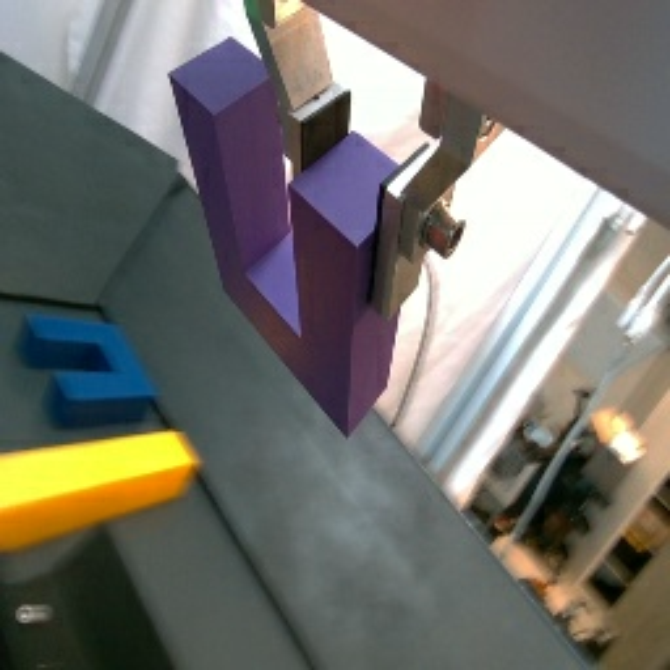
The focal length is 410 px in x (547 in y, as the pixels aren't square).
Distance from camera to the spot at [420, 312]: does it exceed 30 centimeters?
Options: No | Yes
Yes
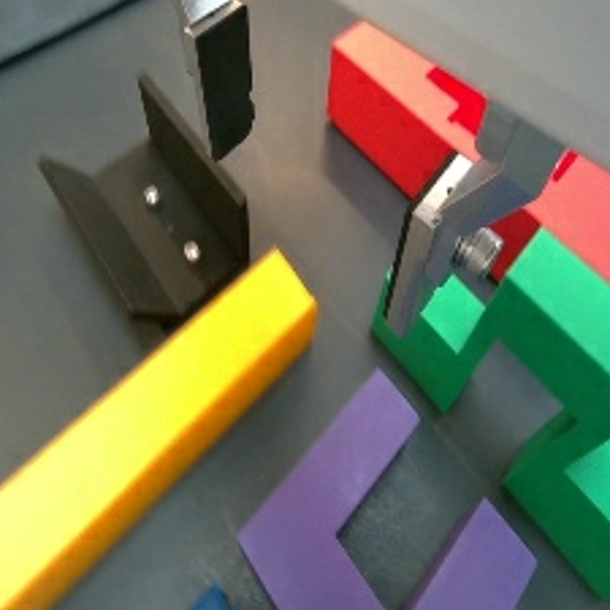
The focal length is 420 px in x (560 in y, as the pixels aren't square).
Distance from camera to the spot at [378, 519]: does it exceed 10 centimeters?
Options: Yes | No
Yes
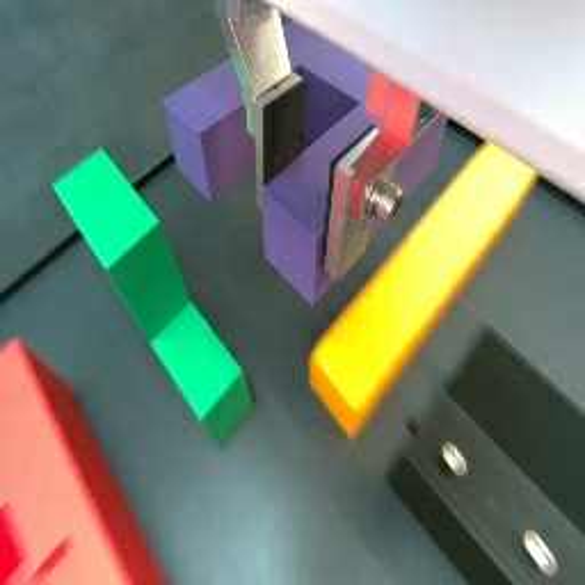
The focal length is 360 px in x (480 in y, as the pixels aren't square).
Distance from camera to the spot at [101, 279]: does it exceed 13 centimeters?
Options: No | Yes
Yes
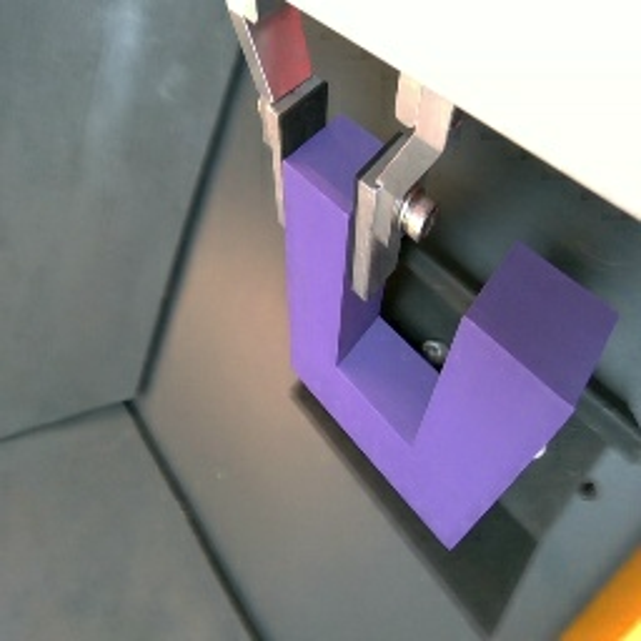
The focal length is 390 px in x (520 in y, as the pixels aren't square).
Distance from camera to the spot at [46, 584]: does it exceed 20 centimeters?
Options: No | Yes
Yes
